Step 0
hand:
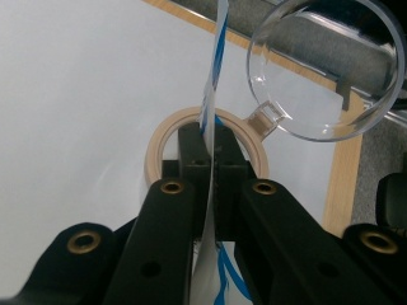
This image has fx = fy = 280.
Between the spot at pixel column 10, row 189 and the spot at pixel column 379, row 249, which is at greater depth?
The spot at pixel column 10, row 189.

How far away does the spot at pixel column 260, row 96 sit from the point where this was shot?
I'd say 177 mm.

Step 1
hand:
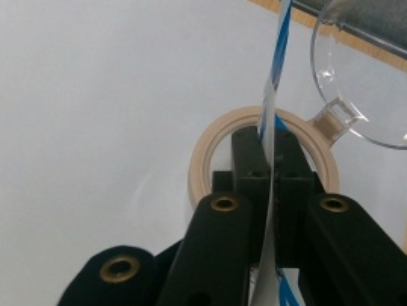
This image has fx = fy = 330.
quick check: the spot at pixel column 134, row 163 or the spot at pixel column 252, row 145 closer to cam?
The spot at pixel column 252, row 145, by the look of it.

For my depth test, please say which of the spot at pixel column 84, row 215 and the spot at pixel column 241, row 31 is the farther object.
I'd go with the spot at pixel column 241, row 31.

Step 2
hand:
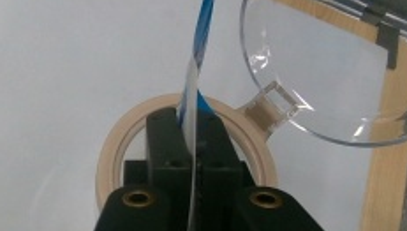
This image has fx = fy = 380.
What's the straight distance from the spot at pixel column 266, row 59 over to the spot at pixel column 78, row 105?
148 mm

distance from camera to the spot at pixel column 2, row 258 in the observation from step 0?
The spot at pixel column 2, row 258 in the observation from step 0 sits about 201 mm away.

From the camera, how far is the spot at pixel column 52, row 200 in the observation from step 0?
Roughly 225 mm from the viewpoint.

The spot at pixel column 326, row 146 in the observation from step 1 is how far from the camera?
The depth is 174 mm.

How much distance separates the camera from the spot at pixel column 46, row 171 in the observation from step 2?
Roughly 234 mm from the viewpoint.

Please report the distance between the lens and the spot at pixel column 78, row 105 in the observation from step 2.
257 mm.

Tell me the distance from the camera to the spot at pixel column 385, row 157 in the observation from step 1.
It's roughly 283 mm from the lens.

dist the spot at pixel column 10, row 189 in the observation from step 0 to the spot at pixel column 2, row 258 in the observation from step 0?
~54 mm

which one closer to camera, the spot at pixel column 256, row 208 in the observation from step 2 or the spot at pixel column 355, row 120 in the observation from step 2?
The closer one is the spot at pixel column 256, row 208 in the observation from step 2.

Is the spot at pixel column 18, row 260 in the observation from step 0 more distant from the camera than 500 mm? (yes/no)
no

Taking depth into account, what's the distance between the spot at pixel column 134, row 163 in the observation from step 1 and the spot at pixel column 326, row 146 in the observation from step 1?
approx 148 mm

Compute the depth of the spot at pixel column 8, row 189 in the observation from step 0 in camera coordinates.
Looks like 218 mm.

